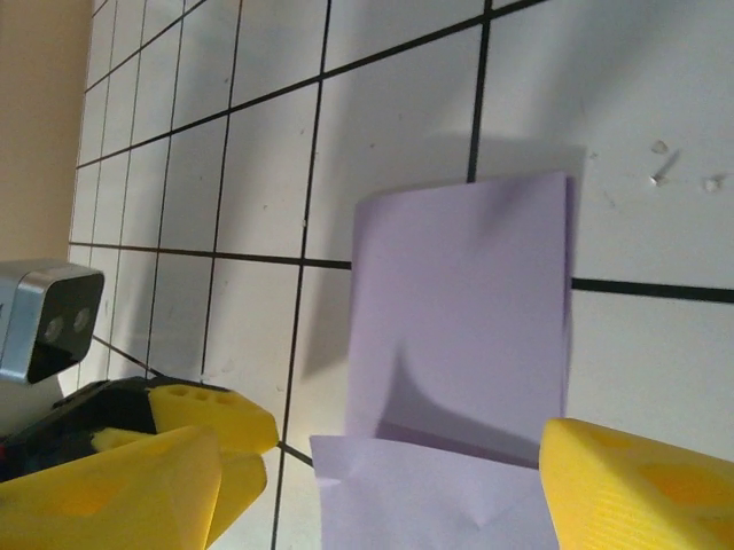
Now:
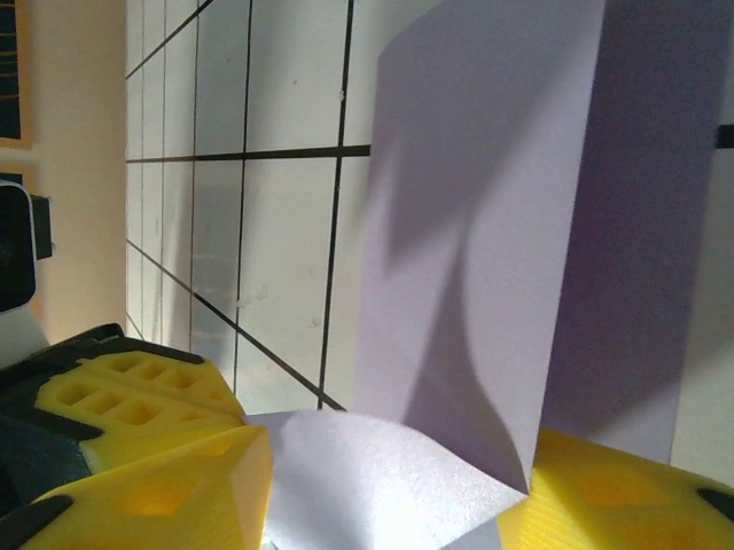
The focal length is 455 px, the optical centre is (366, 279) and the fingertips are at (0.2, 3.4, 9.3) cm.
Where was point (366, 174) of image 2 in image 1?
[323, 281]
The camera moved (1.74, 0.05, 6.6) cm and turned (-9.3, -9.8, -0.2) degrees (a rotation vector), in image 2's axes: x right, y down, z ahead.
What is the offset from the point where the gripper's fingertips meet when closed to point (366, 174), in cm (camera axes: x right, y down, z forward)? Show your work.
In image 1: (323, 281)
Lens distortion: small
Without the rotation = (323, 281) rotated by (9.3, 9.8, 0.2) degrees = (401, 206)
Disparity in x = 401 - 366 = 35 px
Pixels from centre = 401 - 366 = 35 px
Depth = (focal length * move right - pixels from centre * move ahead) / disparity = (455 * 1.74 - 35 * 6.6) / 35 = (791.7 - 231) / 35 = 560.7 / 35 = 16.0 cm
Right of the camera = (x - centre x) * depth / focal length = (366 - 366) * 16.0 / 455 = 0.0 cm
Down from the camera = (y - centre y) * depth / focal length = (174 - 279) * 16.0 / 455 = -3.7 cm
From the fingertips = (right, down, depth) - fingertips = (0.0, -3.7, 16.0) - (0.2, 3.4, 9.3) = (-0.2, -7.1, 6.7) cm
Would the fingertips close on that exact spot? no
